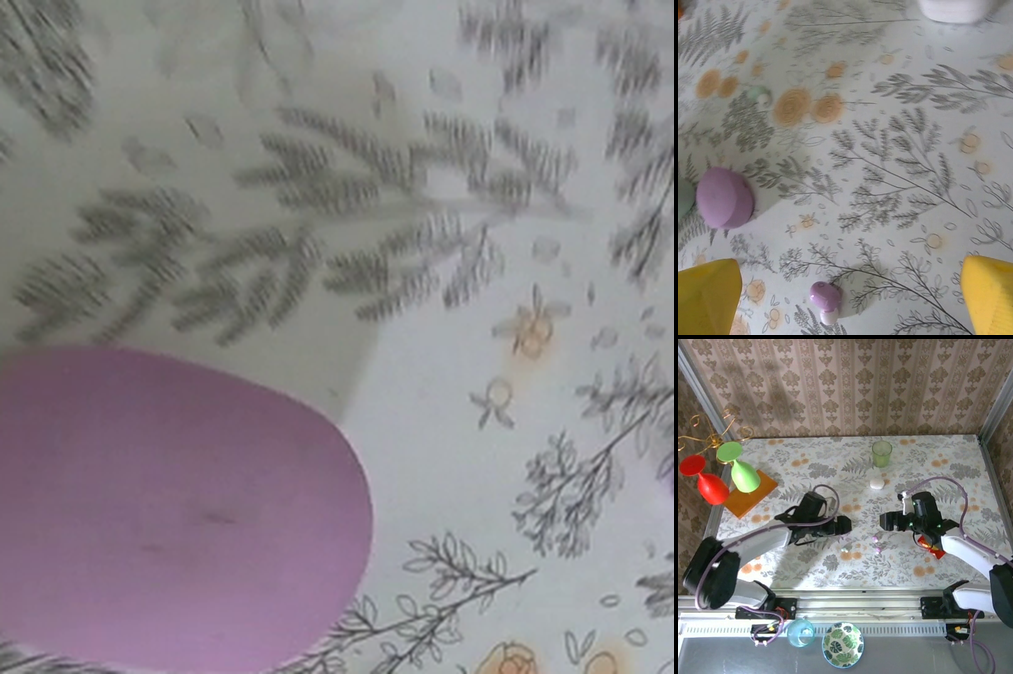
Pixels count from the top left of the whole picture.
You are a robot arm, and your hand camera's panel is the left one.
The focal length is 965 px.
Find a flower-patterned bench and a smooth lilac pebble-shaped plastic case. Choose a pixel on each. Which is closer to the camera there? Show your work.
Flower-patterned bench: pixel (410, 129), depth ≈ 17.3 cm
Smooth lilac pebble-shaped plastic case: pixel (141, 507), depth ≈ 12.0 cm
Comparison: 12.0 < 17.3
Closer to the camera: smooth lilac pebble-shaped plastic case
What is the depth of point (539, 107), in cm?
18.9
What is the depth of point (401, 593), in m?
0.174
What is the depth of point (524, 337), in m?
0.189
